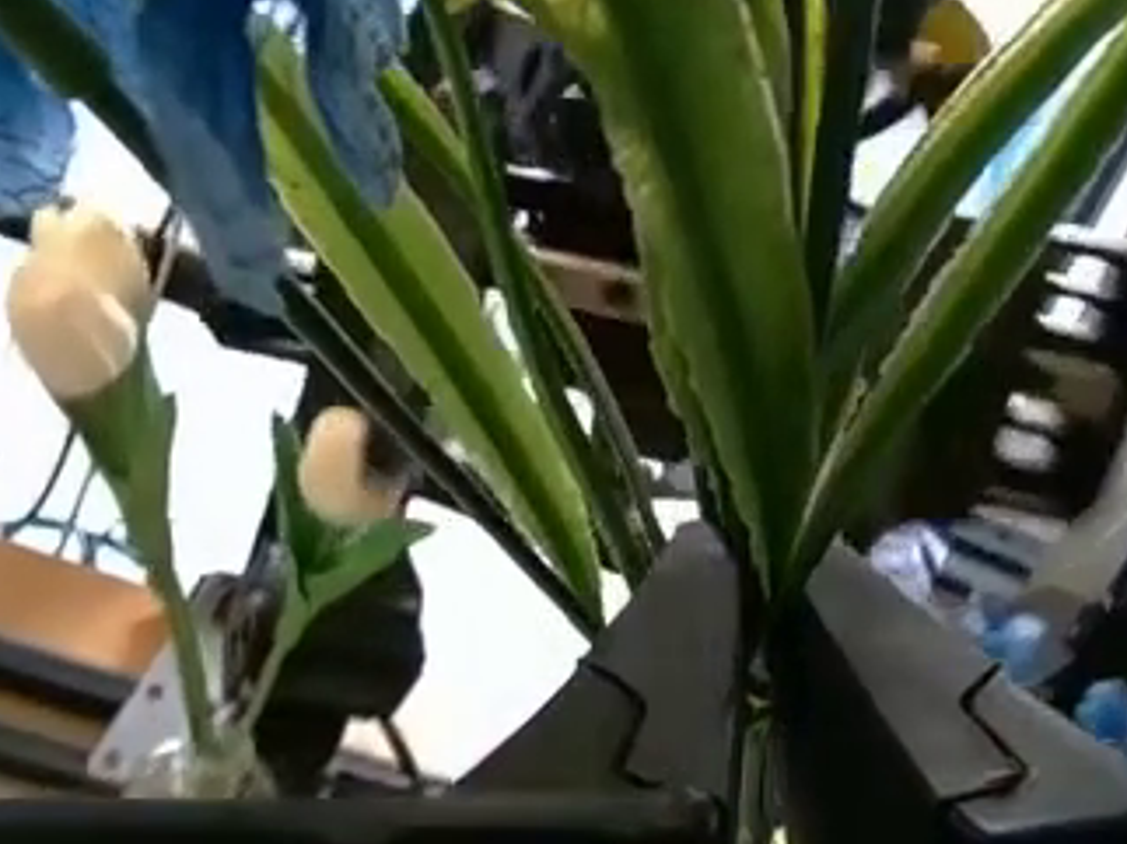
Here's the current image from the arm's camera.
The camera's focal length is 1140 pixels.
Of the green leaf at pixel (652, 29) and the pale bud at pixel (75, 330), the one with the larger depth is the pale bud.
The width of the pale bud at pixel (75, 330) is 4 cm.
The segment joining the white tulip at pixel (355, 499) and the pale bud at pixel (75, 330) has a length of 10 cm.
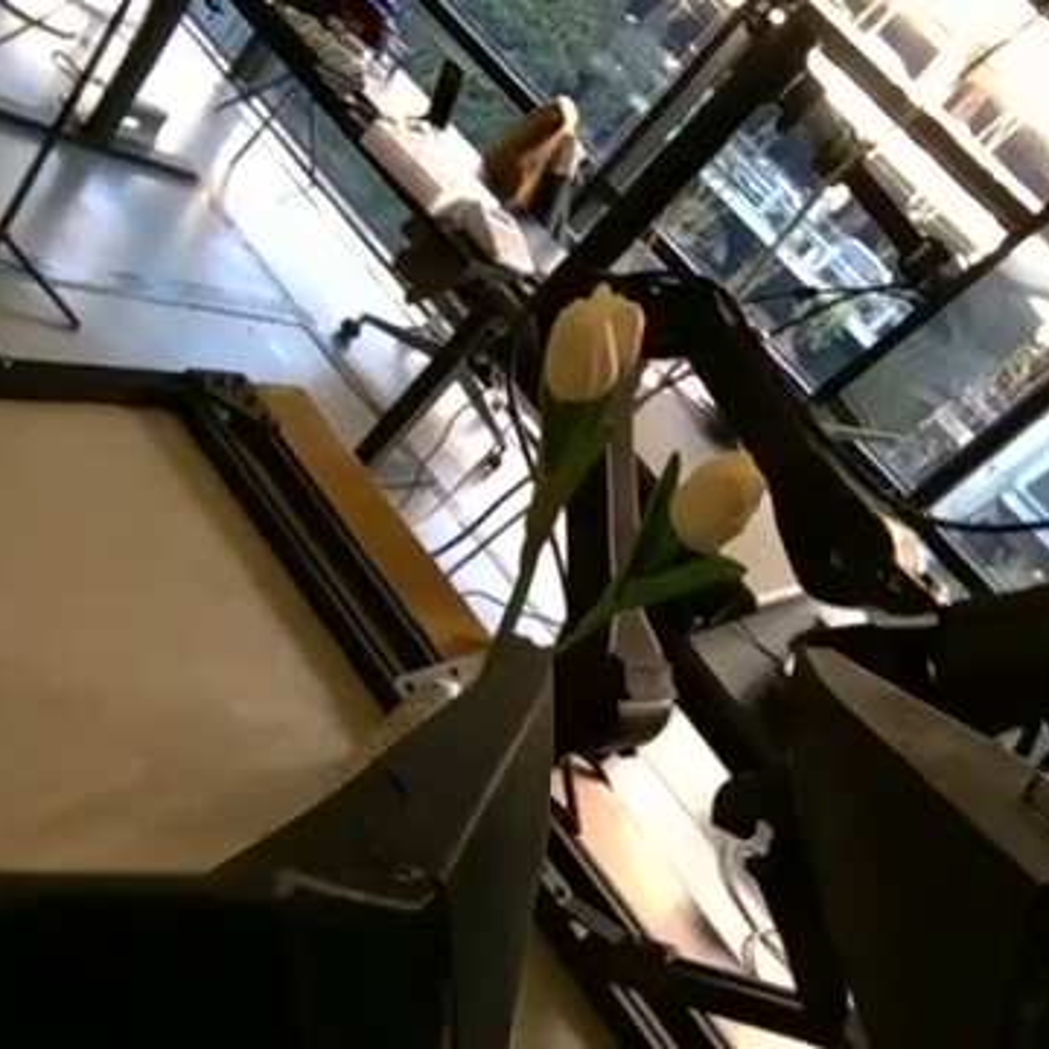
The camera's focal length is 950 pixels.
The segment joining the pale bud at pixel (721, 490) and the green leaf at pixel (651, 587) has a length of 6 cm.
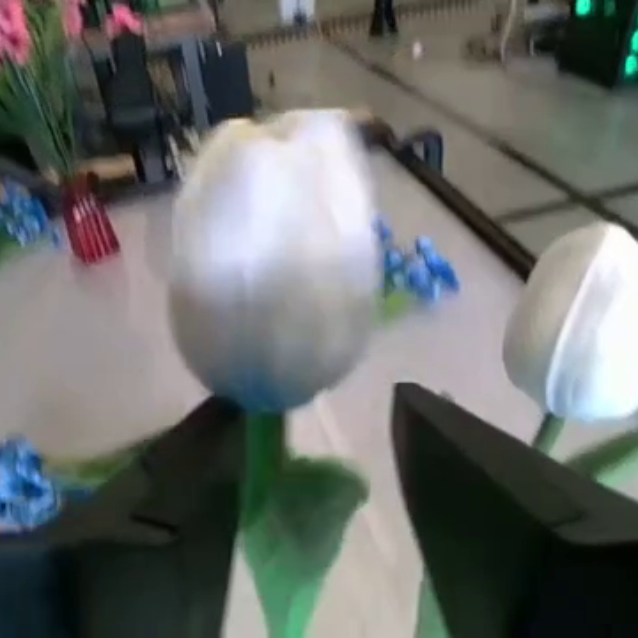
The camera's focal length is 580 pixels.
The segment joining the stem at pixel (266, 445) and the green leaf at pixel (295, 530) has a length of 2 cm.
